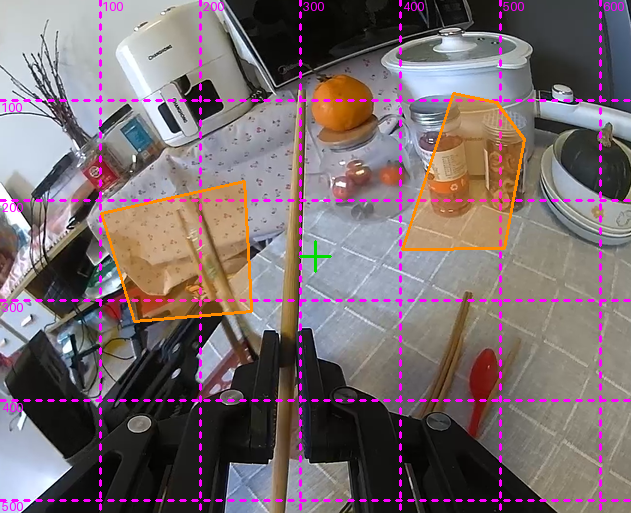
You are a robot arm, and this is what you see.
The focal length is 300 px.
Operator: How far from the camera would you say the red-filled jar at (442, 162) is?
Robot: The depth is 30.9 cm.
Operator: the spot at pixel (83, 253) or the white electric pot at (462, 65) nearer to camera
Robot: Pretty sure it's the white electric pot at (462, 65).
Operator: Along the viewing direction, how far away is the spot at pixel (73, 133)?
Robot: The depth is 60.9 cm.
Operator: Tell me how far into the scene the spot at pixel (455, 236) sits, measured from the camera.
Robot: It's about 34.5 cm away.
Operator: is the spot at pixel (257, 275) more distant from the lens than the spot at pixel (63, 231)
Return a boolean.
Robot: False
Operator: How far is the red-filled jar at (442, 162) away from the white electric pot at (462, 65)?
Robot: 12.4 cm
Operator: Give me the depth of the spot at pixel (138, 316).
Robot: Approximately 76.0 cm.
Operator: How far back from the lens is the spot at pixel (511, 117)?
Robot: It's 26.7 cm away.
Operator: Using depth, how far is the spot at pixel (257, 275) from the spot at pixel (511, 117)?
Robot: It comes to 40.7 cm.
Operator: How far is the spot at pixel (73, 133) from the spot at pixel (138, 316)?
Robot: Close to 59.5 cm.
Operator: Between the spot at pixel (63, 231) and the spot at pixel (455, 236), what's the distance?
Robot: 92.5 cm
